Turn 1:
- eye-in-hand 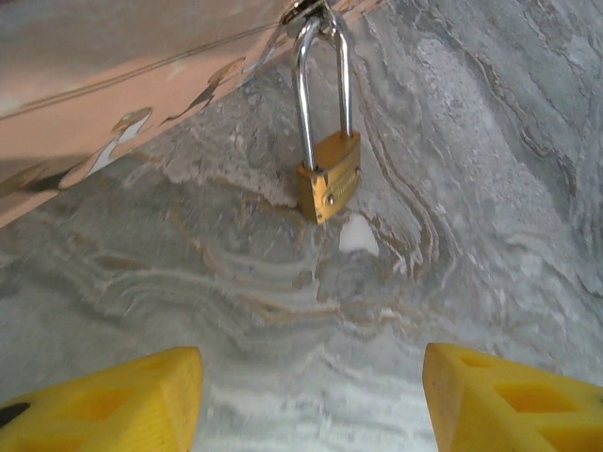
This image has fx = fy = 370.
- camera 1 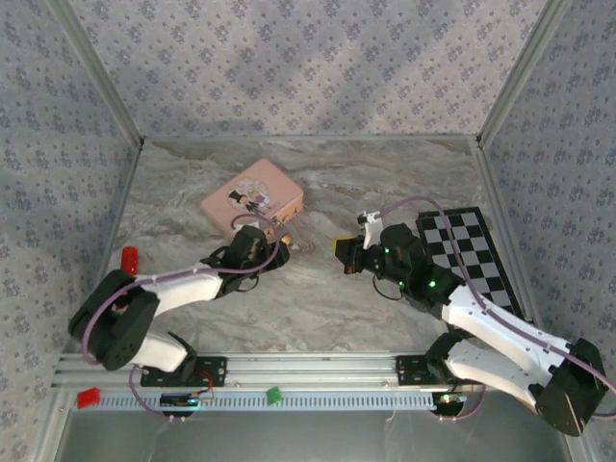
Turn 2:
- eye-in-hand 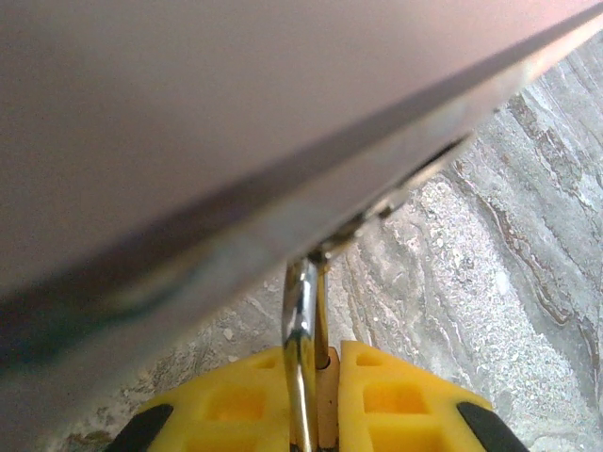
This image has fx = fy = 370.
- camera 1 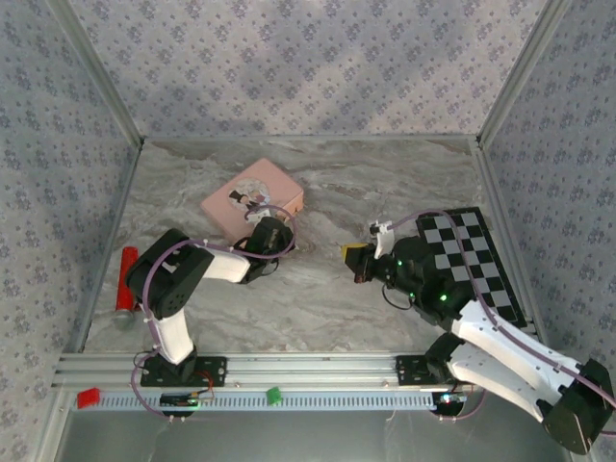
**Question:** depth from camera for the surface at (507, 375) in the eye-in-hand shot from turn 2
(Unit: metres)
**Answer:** The surface at (507, 375) in the eye-in-hand shot from turn 2 sits about 0.164 m away.

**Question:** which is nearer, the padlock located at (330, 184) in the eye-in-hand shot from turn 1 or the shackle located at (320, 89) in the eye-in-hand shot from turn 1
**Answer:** The padlock, I think.

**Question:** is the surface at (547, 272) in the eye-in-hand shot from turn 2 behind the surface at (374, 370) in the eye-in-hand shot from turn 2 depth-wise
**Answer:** Yes.

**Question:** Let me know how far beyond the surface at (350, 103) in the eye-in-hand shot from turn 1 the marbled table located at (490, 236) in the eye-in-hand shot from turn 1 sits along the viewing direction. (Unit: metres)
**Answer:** It's 0.083 m farther away.

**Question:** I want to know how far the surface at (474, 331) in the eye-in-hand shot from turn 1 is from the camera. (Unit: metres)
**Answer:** Roughly 0.192 m from the viewpoint.

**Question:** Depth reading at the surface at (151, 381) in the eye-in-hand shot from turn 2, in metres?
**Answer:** Around 0.086 m.

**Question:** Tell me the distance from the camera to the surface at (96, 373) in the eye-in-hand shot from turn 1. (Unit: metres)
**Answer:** The depth is 0.075 m.

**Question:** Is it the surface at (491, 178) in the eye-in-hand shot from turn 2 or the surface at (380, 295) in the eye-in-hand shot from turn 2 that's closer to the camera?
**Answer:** That's the surface at (380, 295) in the eye-in-hand shot from turn 2.

